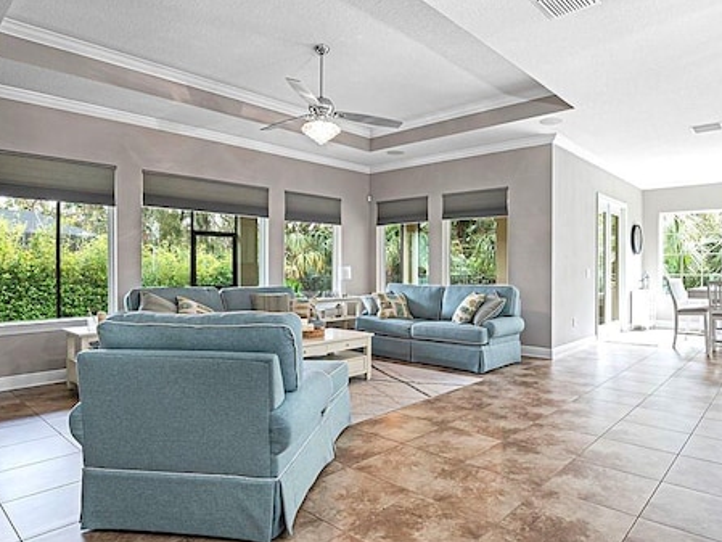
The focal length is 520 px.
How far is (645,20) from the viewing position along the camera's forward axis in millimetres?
3290

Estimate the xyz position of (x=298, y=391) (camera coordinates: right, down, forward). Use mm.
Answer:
(-290, 572, 2478)

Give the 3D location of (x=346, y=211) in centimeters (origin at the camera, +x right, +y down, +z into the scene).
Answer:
(-20, -93, 809)

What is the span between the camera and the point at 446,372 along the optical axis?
5588 millimetres

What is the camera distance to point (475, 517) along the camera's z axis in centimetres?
239

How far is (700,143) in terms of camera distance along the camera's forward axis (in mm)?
6453

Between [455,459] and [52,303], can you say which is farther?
[52,303]

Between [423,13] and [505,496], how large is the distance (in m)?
3.21

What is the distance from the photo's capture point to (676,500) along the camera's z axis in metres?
2.48

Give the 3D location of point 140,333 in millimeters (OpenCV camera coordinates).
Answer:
(-983, 283, 2411)

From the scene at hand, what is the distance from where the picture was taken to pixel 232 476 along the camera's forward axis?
2.25 m

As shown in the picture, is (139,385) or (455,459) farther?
(455,459)

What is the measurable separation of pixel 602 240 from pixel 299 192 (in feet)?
15.6

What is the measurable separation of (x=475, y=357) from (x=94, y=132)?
462cm

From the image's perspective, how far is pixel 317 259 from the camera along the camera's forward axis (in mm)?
7809

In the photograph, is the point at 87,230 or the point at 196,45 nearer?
the point at 196,45

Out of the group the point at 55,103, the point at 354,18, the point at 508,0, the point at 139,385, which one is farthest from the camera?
the point at 55,103

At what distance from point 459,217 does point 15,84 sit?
204 inches

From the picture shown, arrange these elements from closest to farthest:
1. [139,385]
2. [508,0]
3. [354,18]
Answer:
[139,385]
[508,0]
[354,18]

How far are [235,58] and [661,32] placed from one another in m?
3.56

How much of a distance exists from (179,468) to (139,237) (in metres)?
4.14

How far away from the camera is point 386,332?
638 cm

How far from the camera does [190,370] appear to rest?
2.26m
